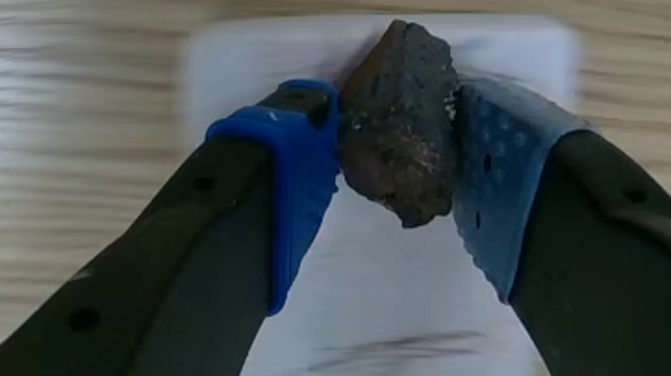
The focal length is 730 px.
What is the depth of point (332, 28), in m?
0.115
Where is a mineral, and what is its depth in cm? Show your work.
Position in the image: (397, 125)
Edges: (340, 121), (453, 126)
Apparent size = sqrt((453 - 340)^2 + (126 - 121)^2) = 113 px
True size: about 2.0 cm
Depth = focal length * true size / apparent size = 730 * 2.0 / 113 = 12.9 cm
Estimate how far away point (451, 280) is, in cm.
12.9
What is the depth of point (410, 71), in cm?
12.5
